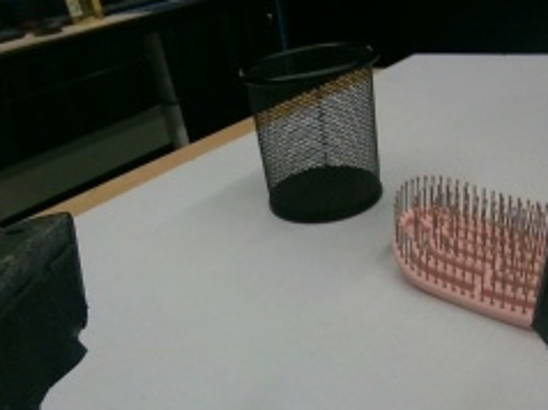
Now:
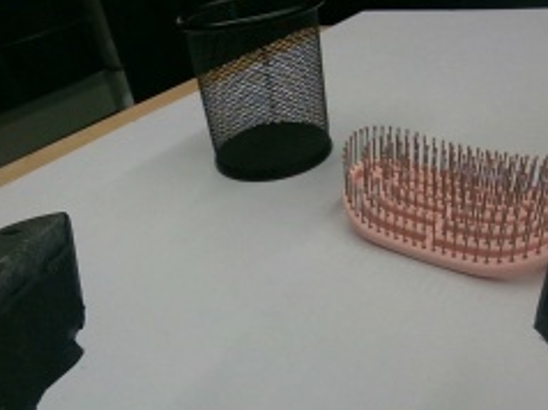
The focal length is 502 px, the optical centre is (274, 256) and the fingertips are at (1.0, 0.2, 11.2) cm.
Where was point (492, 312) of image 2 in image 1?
[538, 361]
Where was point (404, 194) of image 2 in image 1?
[453, 243]
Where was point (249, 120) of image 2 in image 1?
[302, 163]
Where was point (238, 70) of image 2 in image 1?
[291, 111]
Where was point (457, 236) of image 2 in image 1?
[505, 287]
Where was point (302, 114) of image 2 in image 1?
[354, 159]
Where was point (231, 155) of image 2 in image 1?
[284, 197]
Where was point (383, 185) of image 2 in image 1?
[433, 233]
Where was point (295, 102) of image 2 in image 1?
[348, 147]
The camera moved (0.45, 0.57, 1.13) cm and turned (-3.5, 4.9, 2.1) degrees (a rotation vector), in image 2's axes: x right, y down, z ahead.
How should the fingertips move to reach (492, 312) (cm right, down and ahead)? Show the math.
Same point in image 1: (538, 361)
Lens distortion: small
With the camera's turn undone = (538, 361) rotated by (3.5, -4.9, -2.1) degrees = (486, 317)
Shift in x = 486 − 492 = -6 px, too small to triangulate
Estimated depth ≈ 20.4 cm
Right of the camera = (x − centre x) × depth / focal length = (492 − 274) × 20.4 / 502 = 8.9 cm
Down from the camera = (y − centre y) × depth / focal length = (312 − 256) × 20.4 / 502 = 2.3 cm
Offset = (right, down, depth) − fingertips = (8.9, 2.3, 20.4) − (1.0, 0.2, 11.2) = (7.9, 2.1, 9.2) cm
Between the fingers? no
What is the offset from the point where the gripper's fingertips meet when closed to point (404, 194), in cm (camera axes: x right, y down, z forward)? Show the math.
Same point in image 1: (453, 243)
Lens distortion: small
With the camera's turn undone = (453, 243) rotated by (3.5, -4.9, -2.1) degrees = (405, 207)
Shift in y = 207 − 194 = 13 px
Pixels from centre = 207 − 256 = -49 px
Depth = (focal length × move down − pixels from centre × move ahead) / shift = (502 × 0.57 − (-49) × 1.13) / 13 = (286.14 − (-55.37)) / 13 = 341.51 / 13 = 26.3 cm
Right of the camera = (x − centre x) × depth / focal length = (404 − 274) × 26.3 / 502 = 6.8 cm
Down from the camera = (y − centre y) × depth / focal length = (194 − 256) × 26.3 / 502 = -3.2 cm
Offset = (right, down, depth) − fingertips = (6.8, -3.2, 26.3) − (1.0, 0.2, 11.2) = (5.8, -3.4, 15.1) cm
Between the fingers? no
